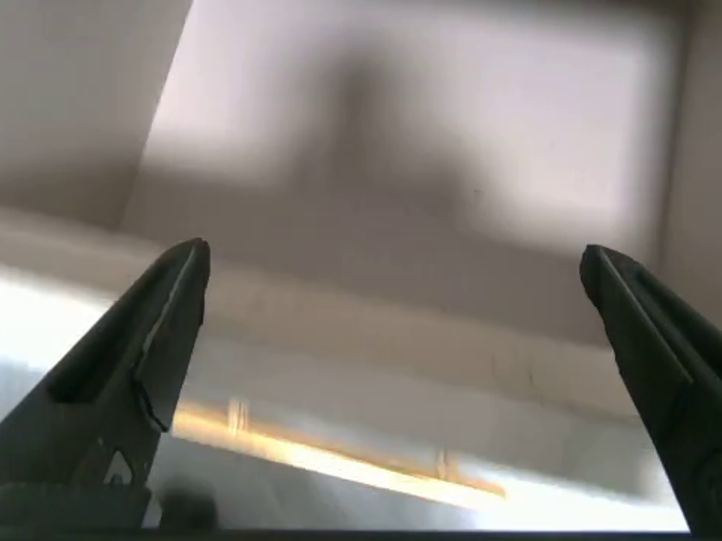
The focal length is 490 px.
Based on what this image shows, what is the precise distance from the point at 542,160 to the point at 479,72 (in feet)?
0.258

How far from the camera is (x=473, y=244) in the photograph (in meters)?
0.349

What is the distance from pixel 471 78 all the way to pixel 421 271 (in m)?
0.147

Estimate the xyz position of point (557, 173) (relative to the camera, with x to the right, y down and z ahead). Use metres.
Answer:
(0.142, -0.070, 0.359)

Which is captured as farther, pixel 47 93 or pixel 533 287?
pixel 533 287

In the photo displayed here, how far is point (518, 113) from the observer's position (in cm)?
36.4

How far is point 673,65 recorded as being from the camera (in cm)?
35.1

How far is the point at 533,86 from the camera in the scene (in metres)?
0.362

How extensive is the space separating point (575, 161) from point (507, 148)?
5.0 cm

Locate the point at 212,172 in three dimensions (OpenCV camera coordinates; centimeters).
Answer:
(-10.6, -7.0, 35.7)

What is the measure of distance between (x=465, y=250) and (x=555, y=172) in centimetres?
9.0

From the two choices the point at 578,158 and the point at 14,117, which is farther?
the point at 578,158

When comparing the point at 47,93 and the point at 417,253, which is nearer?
the point at 47,93

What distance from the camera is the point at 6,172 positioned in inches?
8.99

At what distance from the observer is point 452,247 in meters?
0.348

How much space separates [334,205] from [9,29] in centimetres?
20.2

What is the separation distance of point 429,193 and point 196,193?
16.7 centimetres

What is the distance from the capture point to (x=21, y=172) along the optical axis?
0.237 meters

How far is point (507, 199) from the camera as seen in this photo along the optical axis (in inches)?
14.06

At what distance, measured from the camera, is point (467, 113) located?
0.361m

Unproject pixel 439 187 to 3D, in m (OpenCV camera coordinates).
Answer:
(0.057, -0.060, 0.361)
